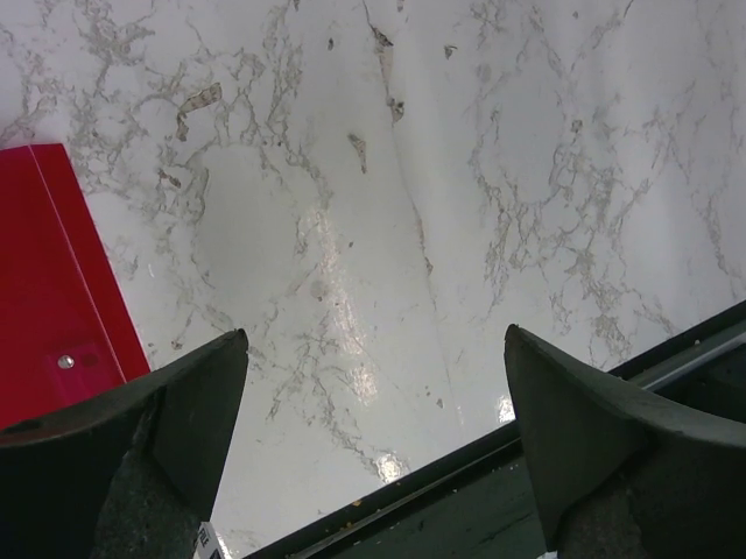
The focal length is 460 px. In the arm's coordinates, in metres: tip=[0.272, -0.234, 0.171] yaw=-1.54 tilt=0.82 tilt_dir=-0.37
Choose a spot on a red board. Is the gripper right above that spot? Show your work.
Red board: at (47, 280)
Spot straight below the gripper: (283, 279)
Error right in the picture ≈ -0.125 m
Error up in the picture ≈ 0.009 m
Picture right, in the arm's axes = (cos(yaw), sin(yaw)) = (cos(-1.54), sin(-1.54)) = (0.031, -1.000)
Picture up, in the arm's axes = (-sin(yaw), cos(yaw)) = (1.000, 0.031)
Move = error right × picture right + error up × picture up = -0.125 × (0.031, -1.000) + 0.009 × (1.000, 0.031) = (0.005, 0.125) m
Goal = tip + move = (0.272, -0.234) + (0.005, 0.125) = (0.277, -0.109) m
Length of the move = √(0.005² + 0.125²) = 0.125 m
Lined up (within 0.02 m)? 0.125 ≥ 0.02, so no
